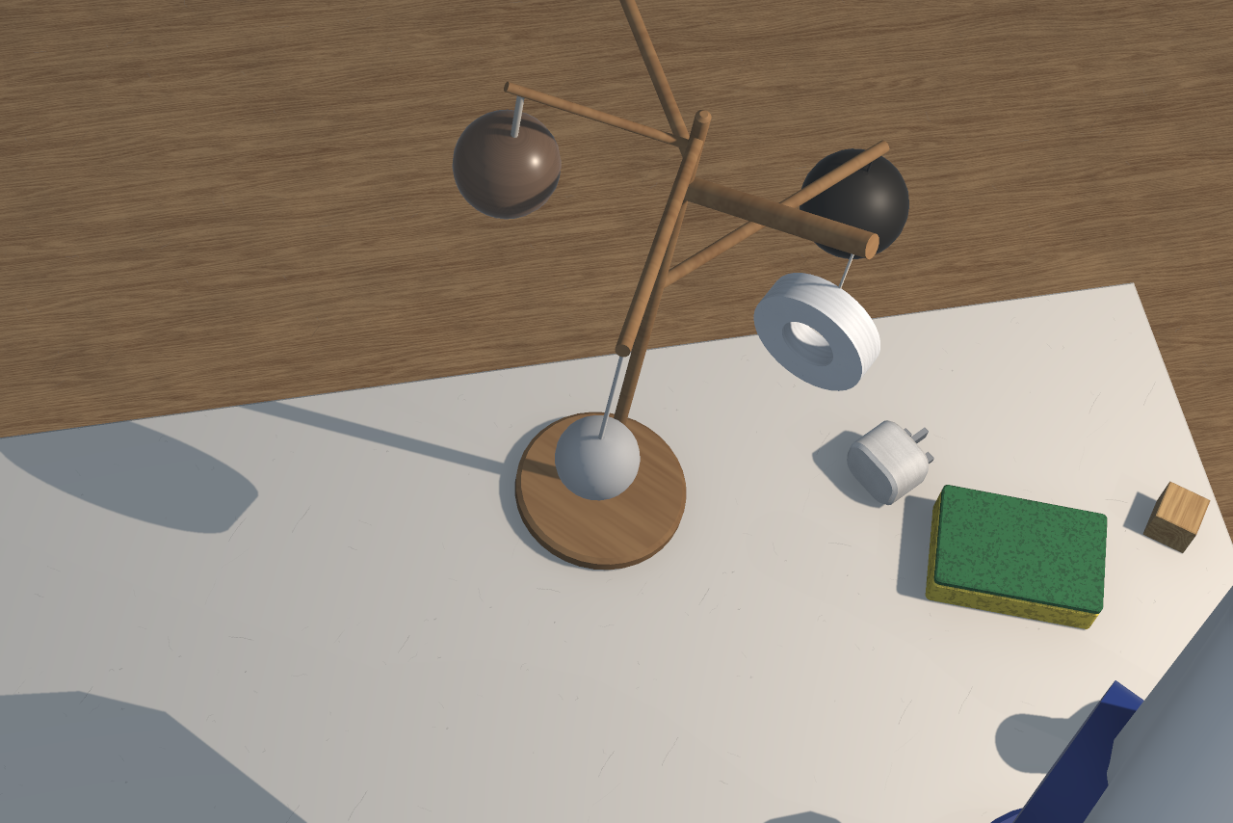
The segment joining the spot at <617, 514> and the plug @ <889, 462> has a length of 18 cm.
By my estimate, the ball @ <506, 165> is 132 cm from the camera.
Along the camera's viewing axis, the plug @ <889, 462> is 168 cm out.
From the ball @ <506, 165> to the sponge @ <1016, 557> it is 51 cm.
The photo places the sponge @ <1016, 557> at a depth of 167 cm.
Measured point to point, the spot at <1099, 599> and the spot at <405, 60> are 148 cm apart.
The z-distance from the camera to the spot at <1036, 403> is 176 cm.
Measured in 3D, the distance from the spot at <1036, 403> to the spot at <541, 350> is 107 cm.
